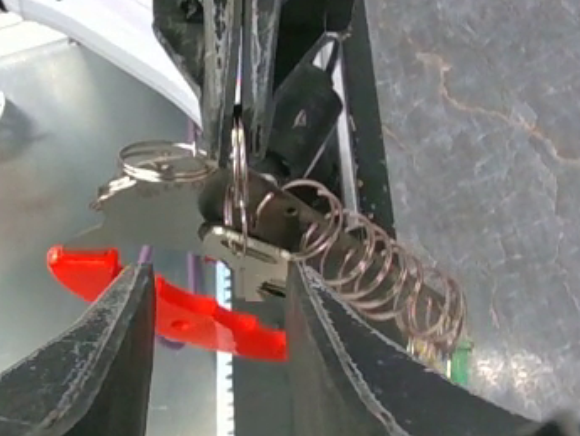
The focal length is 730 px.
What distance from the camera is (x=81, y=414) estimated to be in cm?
7.6

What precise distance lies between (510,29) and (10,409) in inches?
25.91

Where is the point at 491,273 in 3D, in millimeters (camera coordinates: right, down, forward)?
(154, 42, 574)

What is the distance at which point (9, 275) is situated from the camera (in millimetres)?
702

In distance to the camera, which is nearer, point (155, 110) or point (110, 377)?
point (110, 377)

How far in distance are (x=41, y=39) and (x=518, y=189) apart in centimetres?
57.0

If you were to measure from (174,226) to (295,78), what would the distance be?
54mm

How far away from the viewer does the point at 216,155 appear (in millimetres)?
157

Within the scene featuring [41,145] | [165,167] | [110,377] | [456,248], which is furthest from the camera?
[41,145]

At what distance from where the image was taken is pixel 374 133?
0.658 m

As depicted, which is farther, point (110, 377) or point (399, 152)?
point (399, 152)

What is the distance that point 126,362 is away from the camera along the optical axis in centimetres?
10.3

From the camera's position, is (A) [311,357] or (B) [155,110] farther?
(B) [155,110]

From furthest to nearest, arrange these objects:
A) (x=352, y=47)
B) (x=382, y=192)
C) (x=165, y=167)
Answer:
(x=352, y=47)
(x=382, y=192)
(x=165, y=167)

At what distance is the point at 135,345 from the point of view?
0.112m

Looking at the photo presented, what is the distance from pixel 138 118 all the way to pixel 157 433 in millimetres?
321

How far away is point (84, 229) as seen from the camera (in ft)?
2.284

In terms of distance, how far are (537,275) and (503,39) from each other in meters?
0.225

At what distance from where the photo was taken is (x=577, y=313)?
1.788 ft

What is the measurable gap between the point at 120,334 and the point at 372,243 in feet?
0.313

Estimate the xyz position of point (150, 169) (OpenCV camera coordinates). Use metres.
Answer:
(-0.033, -0.011, 0.166)

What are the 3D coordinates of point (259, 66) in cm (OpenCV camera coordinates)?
(-0.7, -3.3, 15.5)

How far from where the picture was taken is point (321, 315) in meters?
0.114
